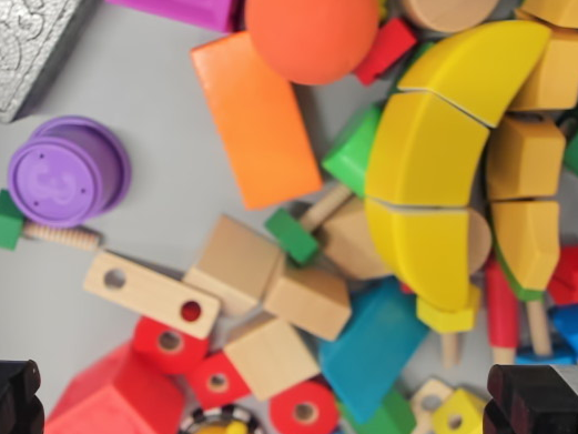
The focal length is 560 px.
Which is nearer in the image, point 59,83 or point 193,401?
point 59,83

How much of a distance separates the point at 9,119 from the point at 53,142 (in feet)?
0.091

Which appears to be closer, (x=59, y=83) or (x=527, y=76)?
(x=527, y=76)

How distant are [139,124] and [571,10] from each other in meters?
0.227

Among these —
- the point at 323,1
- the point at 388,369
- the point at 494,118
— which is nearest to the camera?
the point at 323,1

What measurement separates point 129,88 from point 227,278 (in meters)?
0.120

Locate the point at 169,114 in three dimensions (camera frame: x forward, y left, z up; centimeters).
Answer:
(32.1, 6.8, 5.8)

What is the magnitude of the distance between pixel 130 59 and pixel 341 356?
201 millimetres

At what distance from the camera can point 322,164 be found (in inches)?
12.92

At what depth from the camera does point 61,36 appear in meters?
0.283

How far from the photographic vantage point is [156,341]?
0.347 meters

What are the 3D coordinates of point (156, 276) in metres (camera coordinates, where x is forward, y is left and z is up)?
(0.337, 0.079, -0.036)

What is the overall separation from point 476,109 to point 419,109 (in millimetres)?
29

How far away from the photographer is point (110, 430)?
321mm

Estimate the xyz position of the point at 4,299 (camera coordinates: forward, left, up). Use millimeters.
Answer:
(353, 178, -51)

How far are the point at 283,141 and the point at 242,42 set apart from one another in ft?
0.178

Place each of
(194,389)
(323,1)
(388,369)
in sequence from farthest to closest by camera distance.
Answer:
(194,389) > (388,369) > (323,1)

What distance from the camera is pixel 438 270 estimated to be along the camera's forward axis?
26.9 centimetres

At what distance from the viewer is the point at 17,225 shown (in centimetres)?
30.8

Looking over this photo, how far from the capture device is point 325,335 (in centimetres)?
31.4

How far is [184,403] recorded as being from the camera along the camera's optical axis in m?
0.373

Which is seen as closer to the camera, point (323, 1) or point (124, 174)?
point (323, 1)

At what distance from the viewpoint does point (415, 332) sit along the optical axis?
0.341 metres
